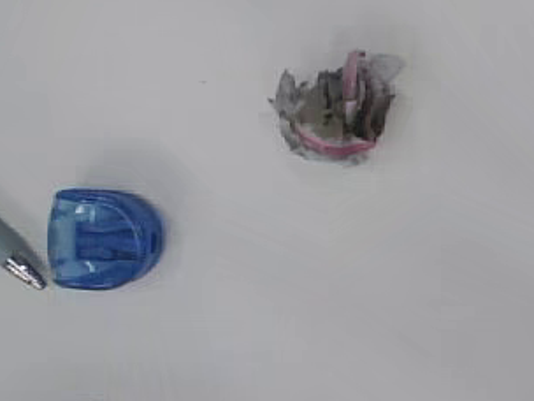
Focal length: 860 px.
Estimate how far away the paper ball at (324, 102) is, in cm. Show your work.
Actual size ≈ 3.9 cm
Endpoints: (275, 96), (388, 111)
Size in the image = √((388 - 275)² + (111 - 96)²) = 114 px
Depth = focal length × actual size / size in the image = 860 × 3.9 / 114 = 29.4 cm
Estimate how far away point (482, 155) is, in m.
0.31
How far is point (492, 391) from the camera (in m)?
0.32
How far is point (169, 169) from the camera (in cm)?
32.3
